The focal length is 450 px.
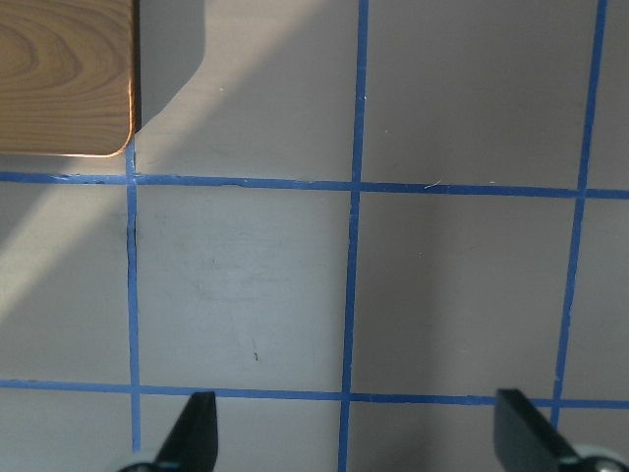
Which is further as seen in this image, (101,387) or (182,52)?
(101,387)

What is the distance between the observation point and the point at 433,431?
20.58 inches

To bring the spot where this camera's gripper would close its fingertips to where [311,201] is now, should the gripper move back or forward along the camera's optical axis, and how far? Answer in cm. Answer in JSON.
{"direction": "forward", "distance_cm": 32.7}

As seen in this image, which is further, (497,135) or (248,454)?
(248,454)

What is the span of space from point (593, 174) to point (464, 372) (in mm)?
255

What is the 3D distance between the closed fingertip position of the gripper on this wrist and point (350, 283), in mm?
340

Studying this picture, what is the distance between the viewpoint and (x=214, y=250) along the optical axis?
0.496 m

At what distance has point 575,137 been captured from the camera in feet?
1.565

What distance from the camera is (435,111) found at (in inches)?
18.68

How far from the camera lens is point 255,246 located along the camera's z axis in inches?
19.49

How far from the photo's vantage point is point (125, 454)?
529mm

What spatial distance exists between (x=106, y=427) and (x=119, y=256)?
20.3 centimetres

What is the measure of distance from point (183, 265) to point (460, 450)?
1.252 feet

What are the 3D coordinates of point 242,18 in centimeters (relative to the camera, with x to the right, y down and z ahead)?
(-7.8, -22.1, 46.3)

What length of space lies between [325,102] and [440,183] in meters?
0.148

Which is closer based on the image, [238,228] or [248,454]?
[238,228]

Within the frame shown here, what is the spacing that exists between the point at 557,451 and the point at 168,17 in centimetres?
49.5

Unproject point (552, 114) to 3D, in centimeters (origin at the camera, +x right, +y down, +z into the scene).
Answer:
(24.4, -12.6, 47.4)

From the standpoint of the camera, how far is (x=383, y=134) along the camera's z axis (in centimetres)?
47.8

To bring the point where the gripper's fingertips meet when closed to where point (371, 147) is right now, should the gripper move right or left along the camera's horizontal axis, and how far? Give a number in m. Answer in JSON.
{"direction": "right", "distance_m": 0.044}

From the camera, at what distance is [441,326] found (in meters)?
0.506

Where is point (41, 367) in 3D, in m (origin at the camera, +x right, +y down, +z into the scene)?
(-0.316, 0.151, 0.516)

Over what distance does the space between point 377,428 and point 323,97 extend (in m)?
0.374

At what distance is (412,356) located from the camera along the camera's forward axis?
51.1 cm

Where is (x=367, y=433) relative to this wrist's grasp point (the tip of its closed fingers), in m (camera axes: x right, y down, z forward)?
(0.044, 0.170, 0.363)
